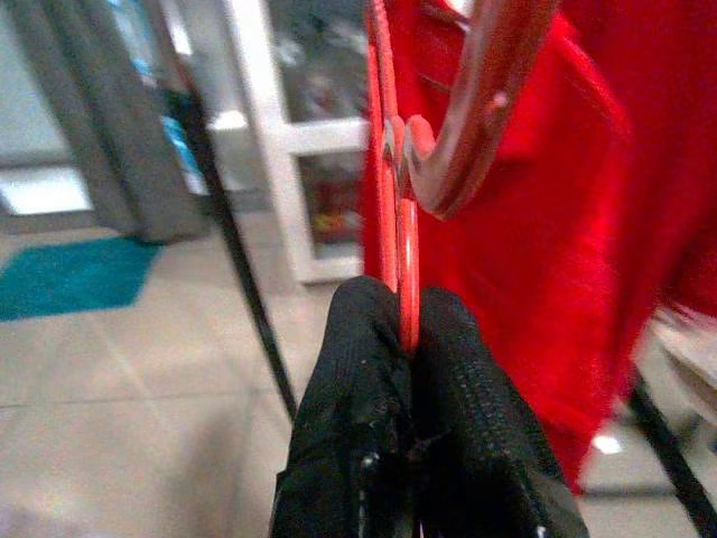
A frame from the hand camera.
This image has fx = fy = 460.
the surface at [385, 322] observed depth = 3 in
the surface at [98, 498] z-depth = 33 in
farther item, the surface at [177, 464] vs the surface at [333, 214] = the surface at [333, 214]
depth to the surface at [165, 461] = 35 in
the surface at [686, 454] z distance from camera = 32 in
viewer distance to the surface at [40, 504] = 33 in
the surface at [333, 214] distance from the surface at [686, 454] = 34 in
